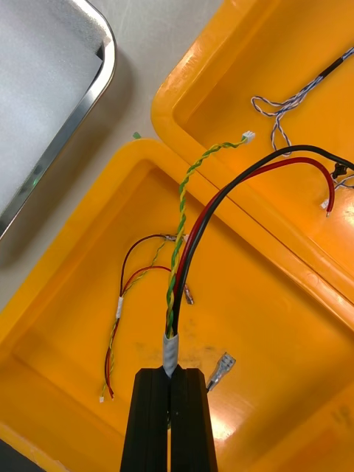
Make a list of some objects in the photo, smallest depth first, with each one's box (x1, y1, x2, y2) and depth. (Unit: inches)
- silver metal tray: [0, 0, 116, 240], 8.7 in
- orange plastic tray: [152, 0, 354, 301], 9.5 in
- orange plastic tray: [0, 140, 354, 472], 12.3 in

